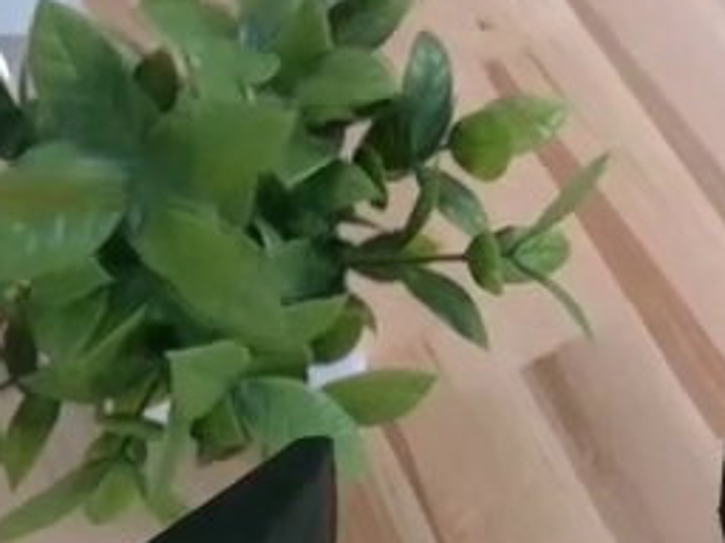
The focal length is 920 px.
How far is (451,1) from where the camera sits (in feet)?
1.175

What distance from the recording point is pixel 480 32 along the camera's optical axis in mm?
350

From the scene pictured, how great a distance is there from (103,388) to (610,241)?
0.613 ft

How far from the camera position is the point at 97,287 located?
0.159 metres

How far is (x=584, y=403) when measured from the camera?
0.279m

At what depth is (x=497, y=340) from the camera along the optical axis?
29.2 centimetres

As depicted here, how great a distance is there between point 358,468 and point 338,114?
6.5 centimetres

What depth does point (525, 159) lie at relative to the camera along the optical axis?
32.3cm

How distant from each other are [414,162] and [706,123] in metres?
0.159

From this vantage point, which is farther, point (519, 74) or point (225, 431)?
point (519, 74)

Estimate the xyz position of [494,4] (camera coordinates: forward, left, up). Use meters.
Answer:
(0.356, -0.051, 0.103)

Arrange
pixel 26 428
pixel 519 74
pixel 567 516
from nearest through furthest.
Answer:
pixel 26 428, pixel 567 516, pixel 519 74

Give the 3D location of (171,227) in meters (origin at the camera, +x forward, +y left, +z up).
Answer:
(0.139, 0.028, 0.006)

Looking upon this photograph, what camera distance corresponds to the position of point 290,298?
0.204 metres

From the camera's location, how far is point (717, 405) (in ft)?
0.900

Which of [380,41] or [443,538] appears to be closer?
[380,41]

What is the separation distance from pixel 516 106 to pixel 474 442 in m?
0.115

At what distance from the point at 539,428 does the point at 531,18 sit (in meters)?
0.163

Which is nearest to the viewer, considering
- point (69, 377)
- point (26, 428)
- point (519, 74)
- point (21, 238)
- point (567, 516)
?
point (21, 238)

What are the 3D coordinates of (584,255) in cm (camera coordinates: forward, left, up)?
(30.3, -7.5, 0.5)

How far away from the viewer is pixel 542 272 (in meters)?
0.203

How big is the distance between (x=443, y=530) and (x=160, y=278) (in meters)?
0.143

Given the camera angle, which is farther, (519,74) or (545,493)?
(519,74)
